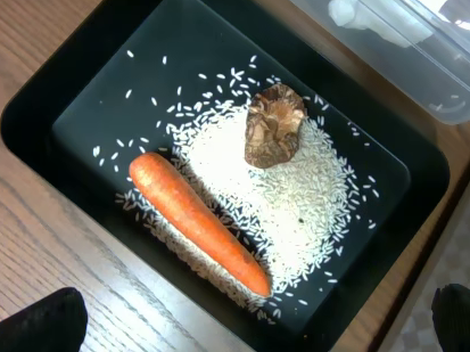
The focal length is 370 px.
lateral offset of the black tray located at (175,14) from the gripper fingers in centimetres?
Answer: Left by 6.8 cm
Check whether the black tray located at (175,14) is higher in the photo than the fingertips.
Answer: Yes
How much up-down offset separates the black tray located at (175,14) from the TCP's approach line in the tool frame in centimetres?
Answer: Up by 5.8 cm
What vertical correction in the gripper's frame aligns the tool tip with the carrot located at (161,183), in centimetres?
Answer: Down by 4.5 cm
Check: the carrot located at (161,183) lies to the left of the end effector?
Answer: Yes
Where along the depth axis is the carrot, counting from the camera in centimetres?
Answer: 25.3 cm
